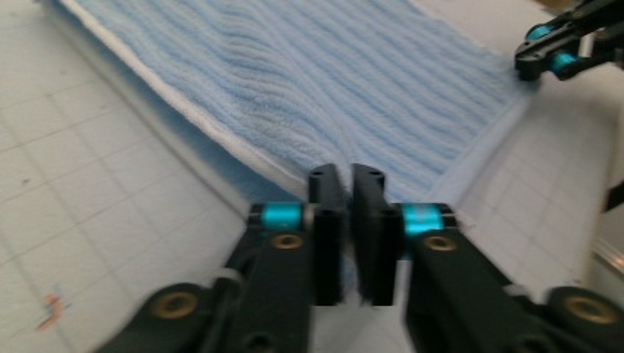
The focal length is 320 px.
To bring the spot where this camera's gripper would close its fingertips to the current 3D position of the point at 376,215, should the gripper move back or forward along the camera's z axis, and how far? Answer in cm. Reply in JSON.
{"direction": "back", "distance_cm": 3.4}

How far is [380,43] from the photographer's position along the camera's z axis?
259 mm

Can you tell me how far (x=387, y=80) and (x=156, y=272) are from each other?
192 mm

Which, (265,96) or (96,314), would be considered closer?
(96,314)

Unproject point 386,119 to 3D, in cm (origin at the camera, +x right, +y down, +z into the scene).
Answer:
(4.7, -3.6, 20.4)

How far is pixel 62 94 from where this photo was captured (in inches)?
5.99

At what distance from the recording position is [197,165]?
14.7cm

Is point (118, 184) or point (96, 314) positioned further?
point (118, 184)

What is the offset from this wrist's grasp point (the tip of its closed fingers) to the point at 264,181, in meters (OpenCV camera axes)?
(-0.031, -0.005, 0.033)

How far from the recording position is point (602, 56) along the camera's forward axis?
223 millimetres

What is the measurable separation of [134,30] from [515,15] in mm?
434

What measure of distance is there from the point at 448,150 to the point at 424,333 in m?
0.156

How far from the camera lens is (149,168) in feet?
0.462

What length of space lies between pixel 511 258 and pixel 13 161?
0.231 m

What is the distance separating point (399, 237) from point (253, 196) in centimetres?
7.3

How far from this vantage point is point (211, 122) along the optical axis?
0.491 feet

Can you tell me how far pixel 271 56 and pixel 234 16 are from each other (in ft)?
0.158

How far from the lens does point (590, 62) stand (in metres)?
0.226

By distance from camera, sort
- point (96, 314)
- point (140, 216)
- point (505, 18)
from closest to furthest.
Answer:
point (96, 314) → point (140, 216) → point (505, 18)

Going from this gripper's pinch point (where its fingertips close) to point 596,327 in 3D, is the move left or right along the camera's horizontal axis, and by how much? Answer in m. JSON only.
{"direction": "right", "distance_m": 0.035}

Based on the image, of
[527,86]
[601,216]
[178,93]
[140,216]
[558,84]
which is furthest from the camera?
[558,84]

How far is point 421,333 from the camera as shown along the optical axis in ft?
0.229

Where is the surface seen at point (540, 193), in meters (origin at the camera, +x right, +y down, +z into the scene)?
(0.146, 0.011, 0.202)

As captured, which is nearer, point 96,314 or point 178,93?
point 96,314

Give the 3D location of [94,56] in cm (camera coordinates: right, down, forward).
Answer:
(-11.8, -6.6, 17.3)

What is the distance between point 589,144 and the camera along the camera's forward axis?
253 millimetres

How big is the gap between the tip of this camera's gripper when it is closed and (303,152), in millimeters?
33
